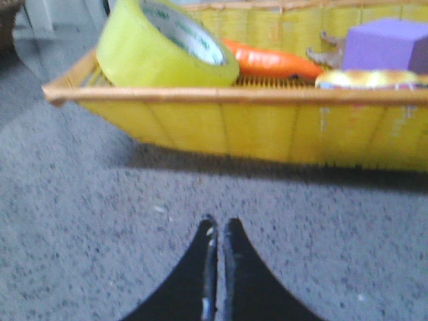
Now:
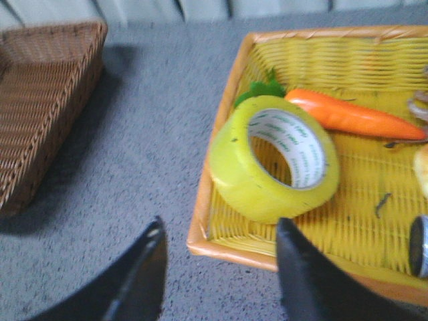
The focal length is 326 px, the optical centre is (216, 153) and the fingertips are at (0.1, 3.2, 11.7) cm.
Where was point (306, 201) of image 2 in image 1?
[199, 64]
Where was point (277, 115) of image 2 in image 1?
[179, 21]
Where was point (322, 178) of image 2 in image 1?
[220, 64]
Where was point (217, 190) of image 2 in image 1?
[100, 67]
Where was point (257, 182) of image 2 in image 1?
[141, 27]
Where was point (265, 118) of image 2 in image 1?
[167, 23]
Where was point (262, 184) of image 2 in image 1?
[147, 28]
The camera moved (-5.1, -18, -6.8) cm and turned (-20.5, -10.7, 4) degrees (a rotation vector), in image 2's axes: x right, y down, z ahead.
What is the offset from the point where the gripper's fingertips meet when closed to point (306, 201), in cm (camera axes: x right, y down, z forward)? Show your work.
Same point in image 1: (199, 64)
Lens distortion: small
Corrected for the turn = (199, 64) rotated by (20.5, 10.7, -4) degrees = (251, -84)
Shift in y = -84 - 201 = -285 px
Pixels from centre = -84 - 153 = -237 px
Depth = (focal length * move down - pixels from centre * move ahead) / shift = (326 * (-18) - (-237) * (-6.8)) / (-285) = (-5868 - 1611.6) / (-285) = -7479.6 / (-285) = 26.2 cm
Right of the camera = (x - centre x) * depth / focal length = (306 - 216) * 26.2 / 326 = 7.2 cm
Down from the camera = (y - centre y) * depth / focal length = (201 - 153) * 26.2 / 326 = 3.9 cm
Offset = (right, down, depth) - fingertips = (7.2, 3.9, 26.2) - (0.1, 3.2, 11.7) = (7.1, 0.7, 14.5) cm
Would the fingertips close on that exact spot? no
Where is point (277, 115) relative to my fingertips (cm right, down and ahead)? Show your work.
Same point in image 1: (179, 21)
Lens distortion: small
Corrected for the turn = (179, 21) rotated by (20.5, 10.7, -4) degrees = (223, -143)
Shift in y = -143 - 115 = -258 px
Pixels from centre = -143 - 153 = -296 px
Depth = (focal length * move down - pixels from centre * move ahead) / shift = (326 * (-18) - (-296) * (-6.8)) / (-258) = (-5868 - 2012.8) / (-258) = -7880.8 / (-258) = 30.5 cm
Right of the camera = (x - centre x) * depth / focal length = (277 - 216) * 30.5 / 326 = 5.7 cm
Down from the camera = (y - centre y) * depth / focal length = (115 - 153) * 30.5 / 326 = -3.6 cm
Offset = (right, down, depth) - fingertips = (5.7, -3.6, 30.5) - (0.1, 3.2, 11.7) = (5.6, -6.8, 18.8) cm
Would the fingertips close on that exact spot? no
